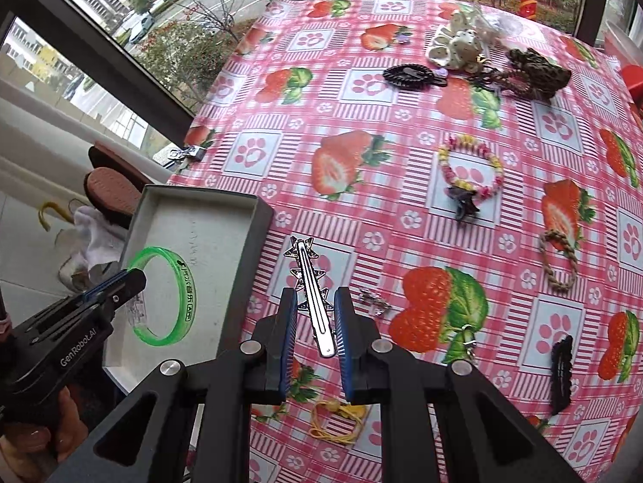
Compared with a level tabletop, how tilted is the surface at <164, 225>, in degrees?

2

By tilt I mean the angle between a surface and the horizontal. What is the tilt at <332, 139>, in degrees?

0

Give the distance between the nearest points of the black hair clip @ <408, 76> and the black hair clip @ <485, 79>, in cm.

3.1

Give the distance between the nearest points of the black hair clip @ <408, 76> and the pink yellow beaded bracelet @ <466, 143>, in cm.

8.2

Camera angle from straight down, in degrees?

22

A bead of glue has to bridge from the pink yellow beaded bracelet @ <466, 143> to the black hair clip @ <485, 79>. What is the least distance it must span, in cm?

8.5

